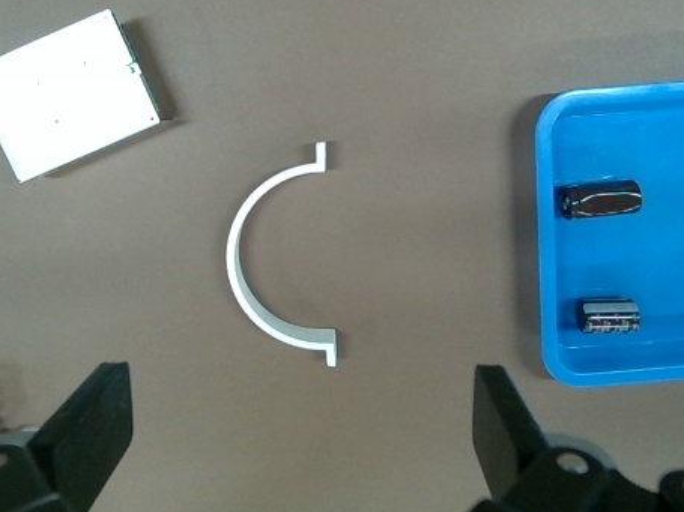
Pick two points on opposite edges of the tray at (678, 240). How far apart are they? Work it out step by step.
Real size ~ 26.0 cm
Edge pixels: (673, 83), (683, 377)
Apparent size = sqrt((683 - 673)**2 + (377 - 83)**2) = 294 px
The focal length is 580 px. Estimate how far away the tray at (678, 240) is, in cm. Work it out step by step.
Distance from the camera = focal length * real size / apparent size = 580 * 26.0 / 294 = 51.3 cm
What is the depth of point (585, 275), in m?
0.53
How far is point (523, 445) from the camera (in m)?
0.12
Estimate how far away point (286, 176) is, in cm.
49.4
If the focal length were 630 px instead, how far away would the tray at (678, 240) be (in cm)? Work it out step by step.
Distance from the camera = focal length * real size / apparent size = 630 * 26.0 / 294 = 55.7 cm
